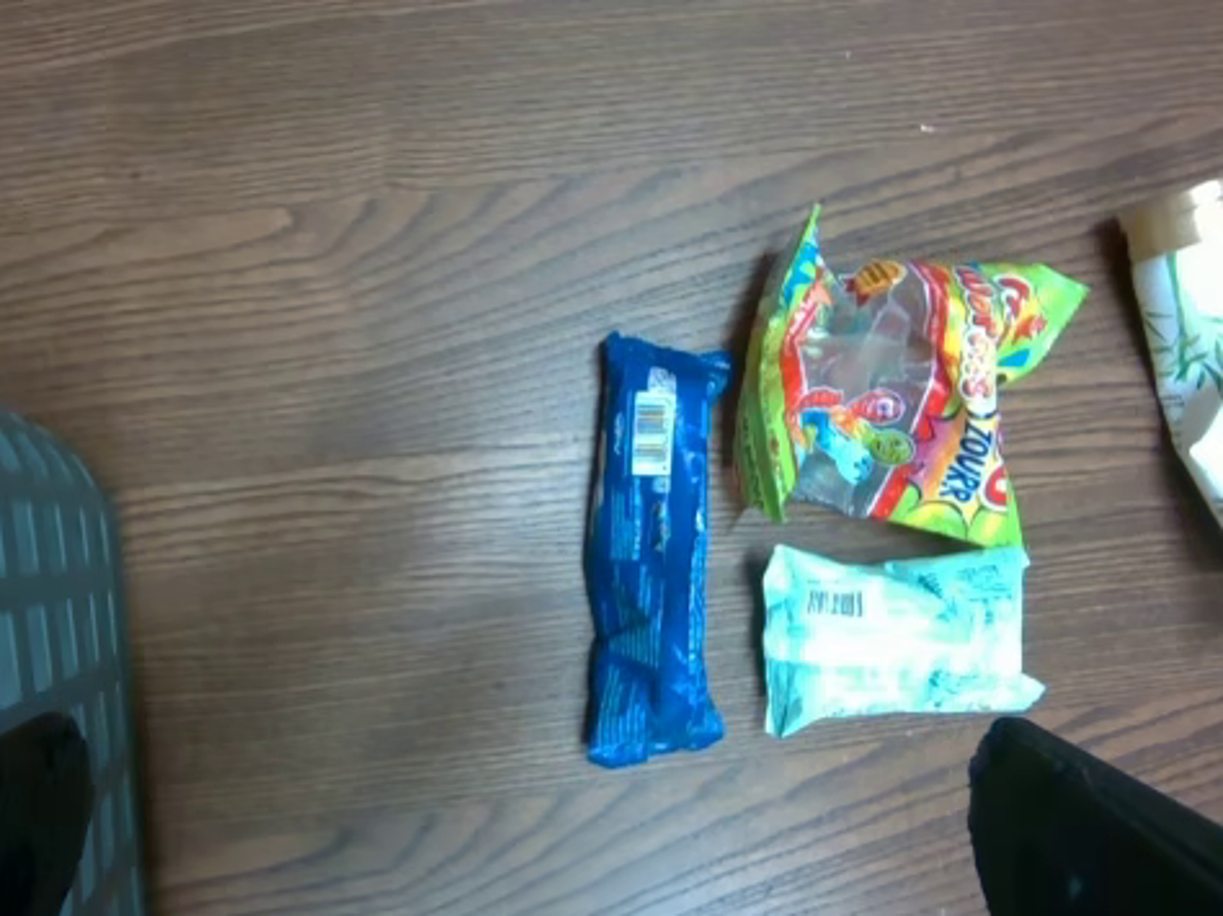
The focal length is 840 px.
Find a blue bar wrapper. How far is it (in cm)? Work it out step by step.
Pixel: (656, 718)
Opposite edges: (653, 755), (659, 347)
Span in pixels = √((659 - 653)² + (755 - 347)²) = 408 px
Physical span ≈ 17.8 cm
Depth = focal length · physical span / span in pixels = 840 · 17.8 / 408 = 36.6 cm
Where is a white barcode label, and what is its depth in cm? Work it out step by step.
Pixel: (651, 403)
Opposite edges: (650, 477), (655, 394)
Span in pixels = √((655 - 650)² + (477 - 394)²) = 83 px
Physical span ≈ 3.6 cm
Depth = focal length · physical span / span in pixels = 840 · 3.6 / 83 = 36.4 cm
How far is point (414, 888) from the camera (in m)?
0.374
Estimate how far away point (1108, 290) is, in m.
0.409
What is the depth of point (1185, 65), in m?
0.419
